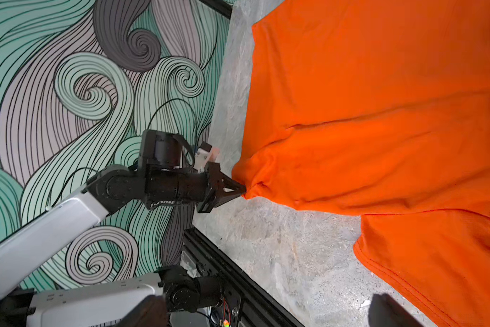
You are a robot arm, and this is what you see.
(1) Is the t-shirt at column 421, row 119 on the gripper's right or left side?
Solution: right
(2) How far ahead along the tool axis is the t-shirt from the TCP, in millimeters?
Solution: about 212 millimetres
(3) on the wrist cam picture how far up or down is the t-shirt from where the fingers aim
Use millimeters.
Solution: up 14 millimetres
